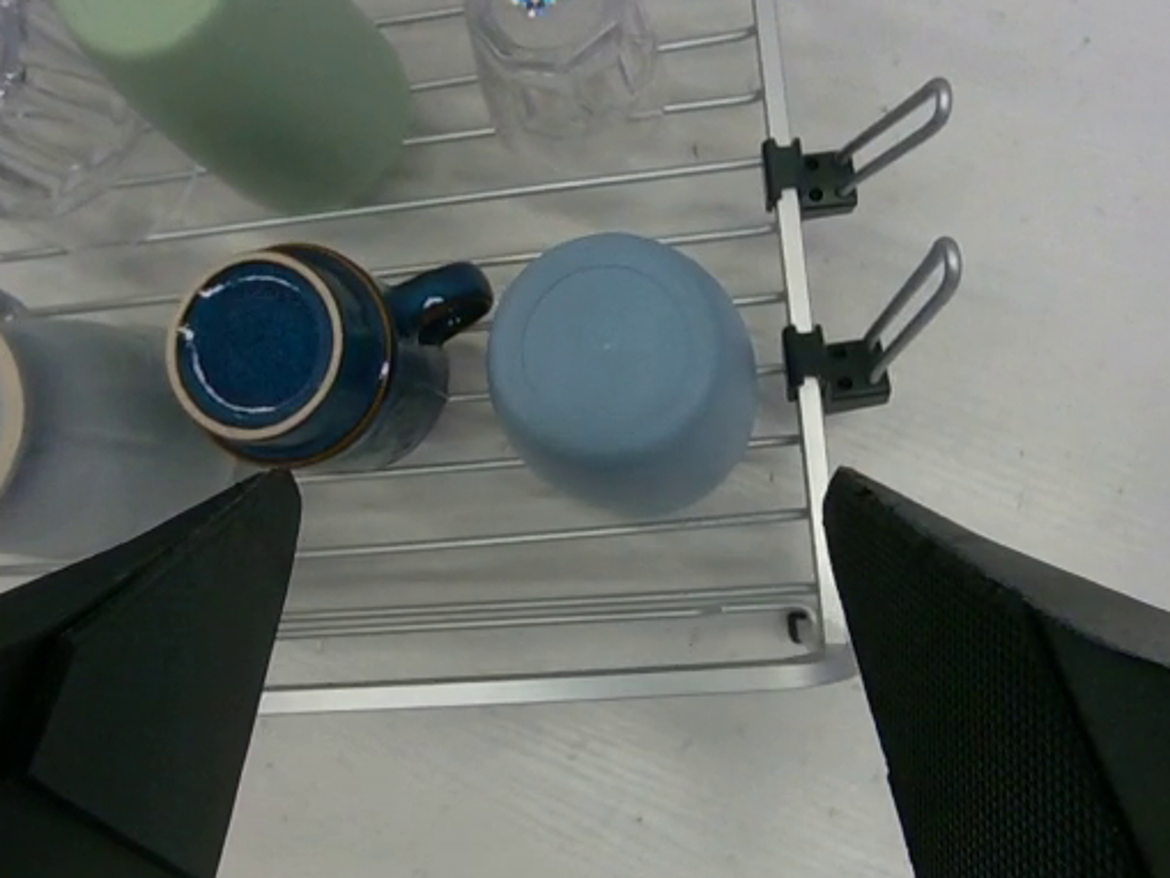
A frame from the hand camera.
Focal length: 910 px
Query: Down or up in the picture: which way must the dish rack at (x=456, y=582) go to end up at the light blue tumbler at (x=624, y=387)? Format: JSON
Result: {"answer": "up"}
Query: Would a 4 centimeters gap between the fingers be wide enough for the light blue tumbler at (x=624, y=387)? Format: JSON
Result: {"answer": false}
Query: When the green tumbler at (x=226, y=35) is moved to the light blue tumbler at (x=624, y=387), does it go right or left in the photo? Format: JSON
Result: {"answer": "right"}
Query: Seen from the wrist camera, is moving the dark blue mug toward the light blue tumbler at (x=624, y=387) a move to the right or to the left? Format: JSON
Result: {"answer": "right"}
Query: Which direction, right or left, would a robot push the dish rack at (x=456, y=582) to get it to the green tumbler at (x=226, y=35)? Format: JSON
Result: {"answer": "left"}
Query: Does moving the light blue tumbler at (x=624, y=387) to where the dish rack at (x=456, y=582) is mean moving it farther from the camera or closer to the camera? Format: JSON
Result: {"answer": "farther"}
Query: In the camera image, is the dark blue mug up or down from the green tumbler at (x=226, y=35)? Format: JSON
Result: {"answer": "down"}
